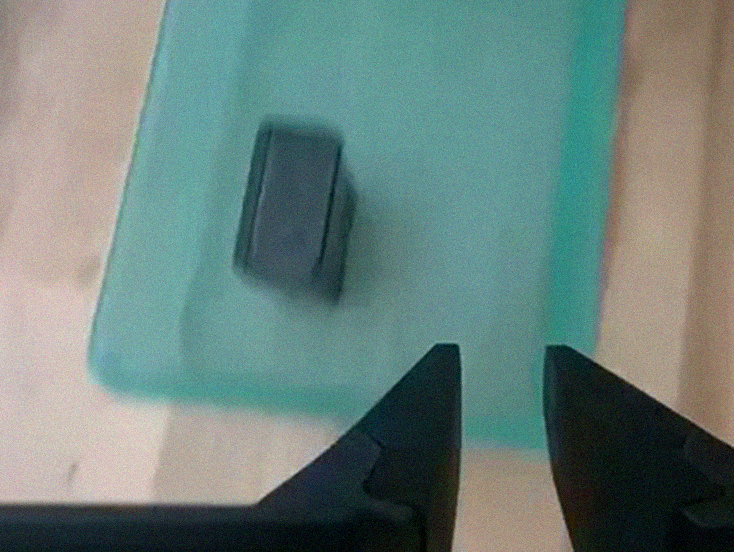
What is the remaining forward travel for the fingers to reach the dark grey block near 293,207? The approach-axis offset between the TCP and the dark grey block near 293,207 is 4.9 inches.
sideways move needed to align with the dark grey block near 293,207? Seen from the wrist camera, the dark grey block near 293,207 is offset from the fingertips by 2.4 inches to the left.
